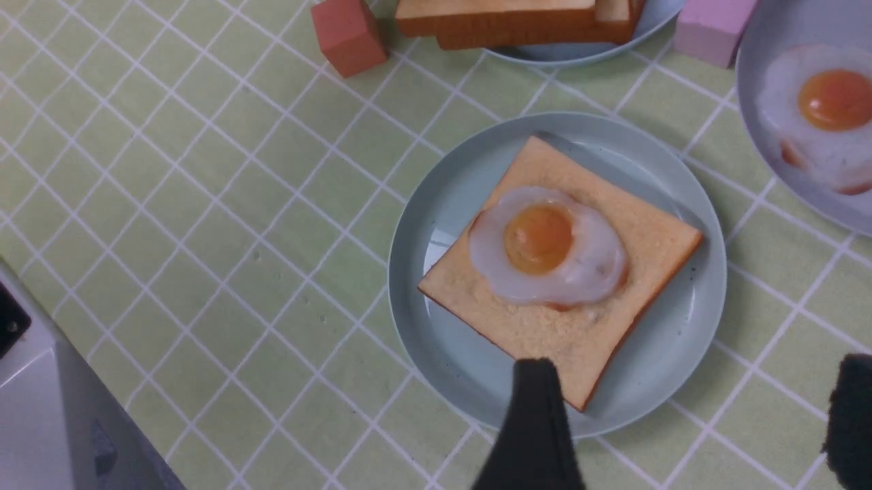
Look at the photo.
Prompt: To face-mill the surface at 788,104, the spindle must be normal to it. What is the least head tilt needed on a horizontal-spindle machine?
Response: 87°

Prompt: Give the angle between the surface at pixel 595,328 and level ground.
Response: 4°

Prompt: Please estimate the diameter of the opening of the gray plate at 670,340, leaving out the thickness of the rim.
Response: 17.9 cm

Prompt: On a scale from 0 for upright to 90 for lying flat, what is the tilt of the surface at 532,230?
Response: 82°

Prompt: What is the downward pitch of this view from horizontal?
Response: 68°

